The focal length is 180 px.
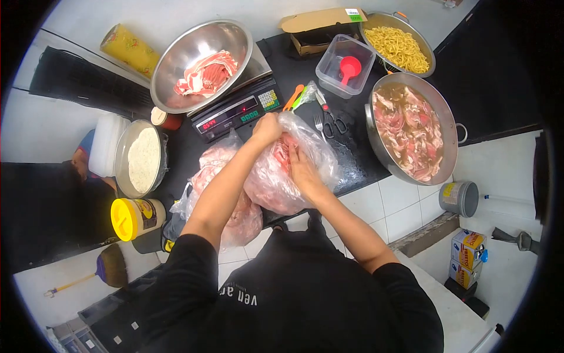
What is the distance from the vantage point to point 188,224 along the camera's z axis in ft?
0.976

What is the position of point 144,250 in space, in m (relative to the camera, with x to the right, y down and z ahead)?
(-0.668, 0.372, 0.705)

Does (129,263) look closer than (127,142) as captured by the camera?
No

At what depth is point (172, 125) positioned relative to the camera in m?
0.651

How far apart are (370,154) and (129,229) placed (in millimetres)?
920

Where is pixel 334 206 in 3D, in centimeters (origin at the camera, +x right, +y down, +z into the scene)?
(13.0, 5.8, 36.7)

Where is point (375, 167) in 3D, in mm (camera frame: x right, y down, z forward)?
(379, -41, 589)

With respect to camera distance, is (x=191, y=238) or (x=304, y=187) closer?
(x=191, y=238)

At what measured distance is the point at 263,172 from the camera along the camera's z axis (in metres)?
0.426

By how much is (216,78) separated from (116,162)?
630 mm

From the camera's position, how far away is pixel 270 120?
0.399 meters

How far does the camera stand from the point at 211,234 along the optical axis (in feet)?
1.010

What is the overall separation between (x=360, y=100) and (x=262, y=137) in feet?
1.504

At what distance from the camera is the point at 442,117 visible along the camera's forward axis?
1.401 ft

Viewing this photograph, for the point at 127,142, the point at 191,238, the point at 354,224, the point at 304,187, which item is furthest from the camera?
the point at 127,142

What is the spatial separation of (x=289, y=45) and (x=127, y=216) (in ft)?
3.051

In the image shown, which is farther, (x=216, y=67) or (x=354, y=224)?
(x=216, y=67)

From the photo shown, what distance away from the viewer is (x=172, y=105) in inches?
22.51

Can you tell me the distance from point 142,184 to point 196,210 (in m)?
0.598

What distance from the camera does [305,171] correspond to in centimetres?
41.2

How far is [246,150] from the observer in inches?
14.49

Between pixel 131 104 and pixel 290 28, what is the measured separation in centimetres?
62.5

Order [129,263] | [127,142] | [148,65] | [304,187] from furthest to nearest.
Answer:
1. [129,263]
2. [127,142]
3. [148,65]
4. [304,187]
